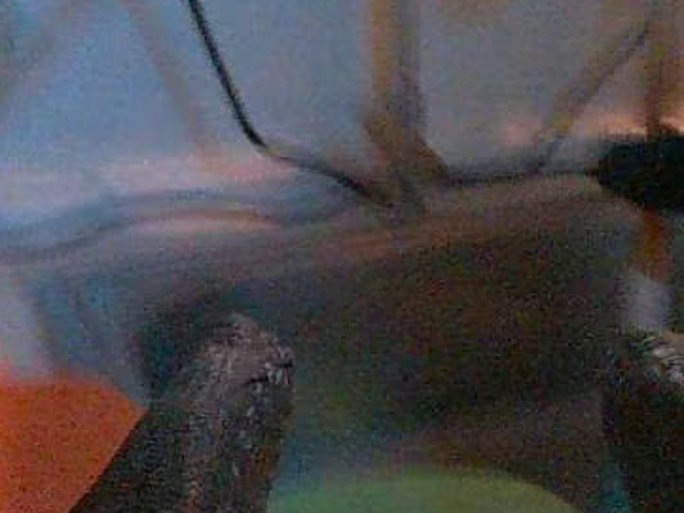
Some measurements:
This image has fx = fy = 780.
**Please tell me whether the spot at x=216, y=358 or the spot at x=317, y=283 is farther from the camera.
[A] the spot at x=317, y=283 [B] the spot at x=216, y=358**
A

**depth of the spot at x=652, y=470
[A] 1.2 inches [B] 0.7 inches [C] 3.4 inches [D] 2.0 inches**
C

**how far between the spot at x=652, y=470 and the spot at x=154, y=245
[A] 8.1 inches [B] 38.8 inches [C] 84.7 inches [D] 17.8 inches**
D

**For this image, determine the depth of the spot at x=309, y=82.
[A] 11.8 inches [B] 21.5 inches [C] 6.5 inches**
B

